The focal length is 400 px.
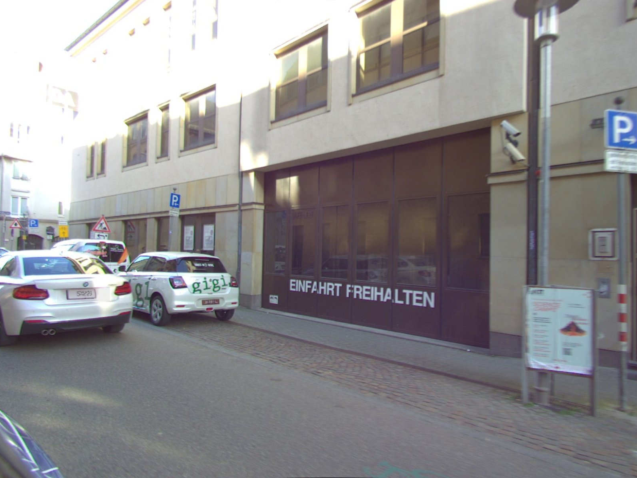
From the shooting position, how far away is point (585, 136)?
590cm

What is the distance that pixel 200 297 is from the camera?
8.11 metres

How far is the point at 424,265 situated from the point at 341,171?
3227 mm

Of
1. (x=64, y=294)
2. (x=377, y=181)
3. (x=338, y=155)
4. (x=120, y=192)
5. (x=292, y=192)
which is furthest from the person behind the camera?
(x=120, y=192)

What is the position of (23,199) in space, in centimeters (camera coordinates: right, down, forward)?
(-2218, -287, 3079)

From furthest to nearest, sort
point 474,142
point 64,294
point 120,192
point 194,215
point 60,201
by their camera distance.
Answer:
point 60,201 → point 120,192 → point 194,215 → point 474,142 → point 64,294

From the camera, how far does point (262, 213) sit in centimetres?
1226

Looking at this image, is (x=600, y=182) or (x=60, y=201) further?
(x=60, y=201)

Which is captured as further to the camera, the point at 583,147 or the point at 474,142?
the point at 474,142

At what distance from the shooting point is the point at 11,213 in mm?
30266

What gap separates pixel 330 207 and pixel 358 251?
139cm

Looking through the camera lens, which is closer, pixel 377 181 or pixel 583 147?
pixel 583 147

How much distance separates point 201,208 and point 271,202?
3.23 m

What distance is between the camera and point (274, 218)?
12.3m

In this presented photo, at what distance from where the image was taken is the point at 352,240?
9.76 metres

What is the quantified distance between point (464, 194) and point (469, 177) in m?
0.35

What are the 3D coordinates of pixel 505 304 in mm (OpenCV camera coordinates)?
(3211, 1099, 6688)

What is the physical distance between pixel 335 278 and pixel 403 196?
9.09 feet

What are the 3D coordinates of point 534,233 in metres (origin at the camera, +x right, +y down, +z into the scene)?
(3.57, -0.09, 6.43)

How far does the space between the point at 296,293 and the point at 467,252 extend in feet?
16.5

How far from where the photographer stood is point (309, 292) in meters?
10.7

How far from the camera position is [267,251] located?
12.2m

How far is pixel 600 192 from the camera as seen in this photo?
18.8ft
